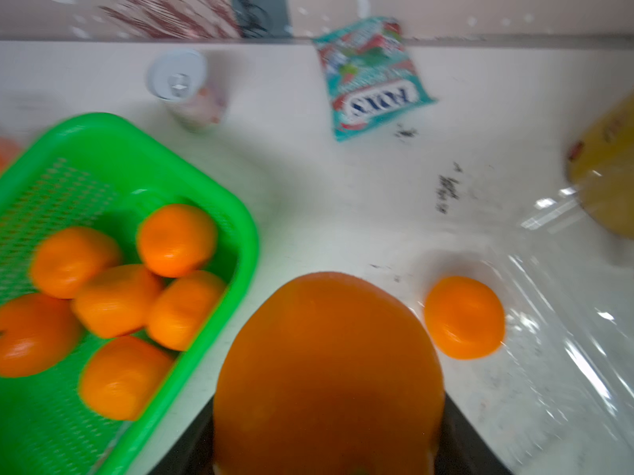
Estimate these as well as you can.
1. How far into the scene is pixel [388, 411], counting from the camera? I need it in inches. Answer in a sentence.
The depth of pixel [388, 411] is 2.4 inches.
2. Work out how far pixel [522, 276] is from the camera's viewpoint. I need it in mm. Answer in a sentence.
Pixel [522, 276] lies at roughly 293 millimeters from the camera.
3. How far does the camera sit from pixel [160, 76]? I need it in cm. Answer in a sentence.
The distance from the camera to pixel [160, 76] is 33.8 centimeters.
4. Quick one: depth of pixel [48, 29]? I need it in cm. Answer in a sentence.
In this image, the depth of pixel [48, 29] is roughly 47.5 centimeters.
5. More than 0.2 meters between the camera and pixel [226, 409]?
Nope.
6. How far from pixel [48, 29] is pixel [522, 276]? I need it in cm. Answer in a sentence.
A string stretched from pixel [522, 276] to pixel [48, 29] would measure 81.0 centimeters.
